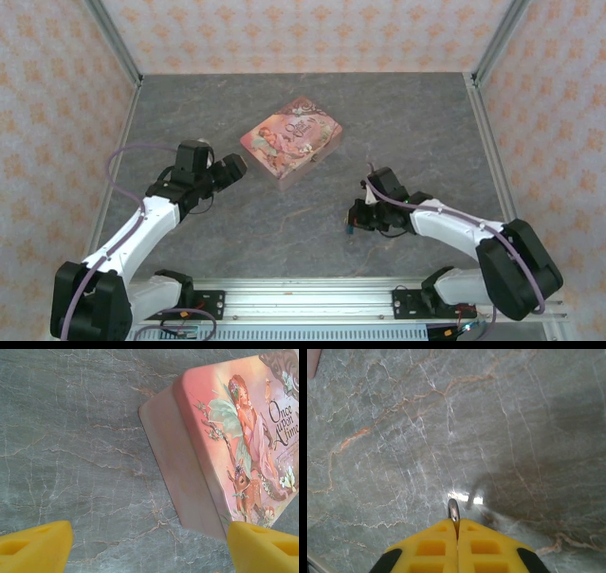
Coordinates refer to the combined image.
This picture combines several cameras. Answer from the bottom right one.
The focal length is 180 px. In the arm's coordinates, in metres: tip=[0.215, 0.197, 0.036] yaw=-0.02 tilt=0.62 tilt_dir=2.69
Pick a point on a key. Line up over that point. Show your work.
Key: pixel (453, 510)
Spot straight below the gripper: (478, 511)
Gap right in the image ≈ -0.005 m
Gap up in the image ≈ 0.006 m
Image right, in the arm's axes = (cos(yaw), sin(yaw)) = (cos(-0.02), sin(-0.02)) = (1.000, -0.020)
Image up, in the arm's axes = (-sin(yaw), cos(yaw)) = (0.020, 1.000)
Move = gap right · image right + gap up · image up = -0.005 · (1.000, -0.020) + 0.006 · (0.020, 1.000) = (-0.005, 0.006) m
Target = tip + move = (0.215, 0.197) + (-0.005, 0.006) = (0.210, 0.203) m
Distance to move = √((-0.005)² + 0.006²) = 0.008 m
Lined up to begin with (within 0.02 m)? 0.008 < 0.02, so yes
